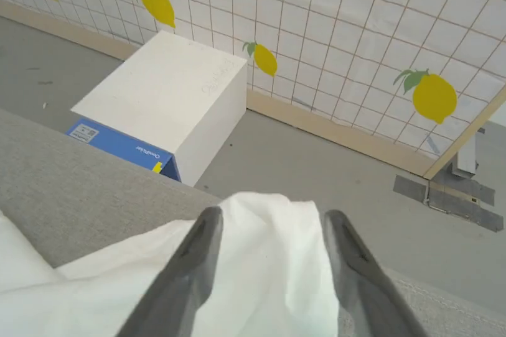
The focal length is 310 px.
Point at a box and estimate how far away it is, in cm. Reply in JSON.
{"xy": [163, 109], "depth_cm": 56.5}
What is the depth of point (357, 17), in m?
0.496
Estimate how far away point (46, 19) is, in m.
0.829
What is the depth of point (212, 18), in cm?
61.1
